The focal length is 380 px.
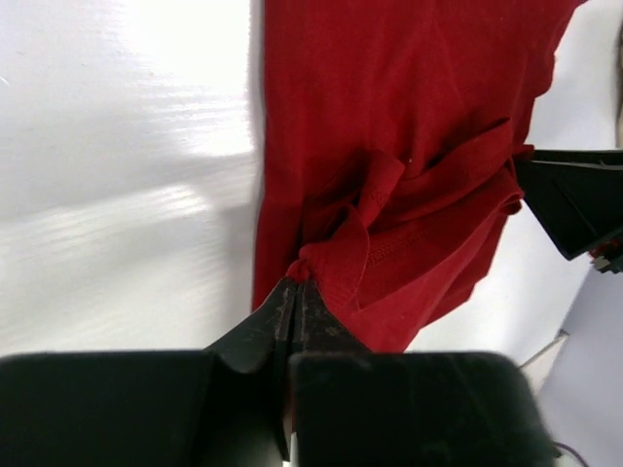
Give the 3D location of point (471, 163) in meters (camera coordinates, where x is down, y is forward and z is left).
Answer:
(-0.048, 0.243, -0.101)

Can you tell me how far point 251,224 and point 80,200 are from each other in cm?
8.2

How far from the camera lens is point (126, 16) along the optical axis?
0.133m

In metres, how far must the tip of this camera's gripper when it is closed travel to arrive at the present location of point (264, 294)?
0.081

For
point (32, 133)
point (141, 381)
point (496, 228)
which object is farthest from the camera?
point (496, 228)

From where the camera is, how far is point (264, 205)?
0.202 metres

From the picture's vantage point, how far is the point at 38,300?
0.161 meters

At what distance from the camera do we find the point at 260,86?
0.174 metres

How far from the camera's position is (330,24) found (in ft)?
0.575

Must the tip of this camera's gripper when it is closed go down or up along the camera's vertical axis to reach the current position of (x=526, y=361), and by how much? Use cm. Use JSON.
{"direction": "down", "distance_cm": 21.5}

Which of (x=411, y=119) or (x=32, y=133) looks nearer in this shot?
(x=32, y=133)

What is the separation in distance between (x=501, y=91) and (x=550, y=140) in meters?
0.146

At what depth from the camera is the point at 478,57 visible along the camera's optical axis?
0.239 m

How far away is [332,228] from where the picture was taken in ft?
0.671

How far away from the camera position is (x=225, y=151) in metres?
0.179

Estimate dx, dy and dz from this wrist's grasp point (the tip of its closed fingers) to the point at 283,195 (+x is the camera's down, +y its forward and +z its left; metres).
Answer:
(-0.039, 0.049, 0.010)

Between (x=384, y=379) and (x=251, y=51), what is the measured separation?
0.542ft

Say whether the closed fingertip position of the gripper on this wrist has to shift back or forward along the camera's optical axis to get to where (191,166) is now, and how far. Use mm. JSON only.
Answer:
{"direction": "forward", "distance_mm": 24}

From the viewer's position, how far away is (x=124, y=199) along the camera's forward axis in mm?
162

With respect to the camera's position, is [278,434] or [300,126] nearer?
[278,434]

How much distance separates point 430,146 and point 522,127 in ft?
0.355

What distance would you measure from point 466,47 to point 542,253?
1.189 ft

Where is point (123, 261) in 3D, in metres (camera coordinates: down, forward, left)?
(0.010, 0.175, 0.088)

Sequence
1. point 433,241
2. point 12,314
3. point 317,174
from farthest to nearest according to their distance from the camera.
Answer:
point 433,241 > point 317,174 > point 12,314

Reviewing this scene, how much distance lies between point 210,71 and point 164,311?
0.122 metres

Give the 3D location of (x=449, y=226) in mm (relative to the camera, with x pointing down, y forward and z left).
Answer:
(-8, 240, -85)
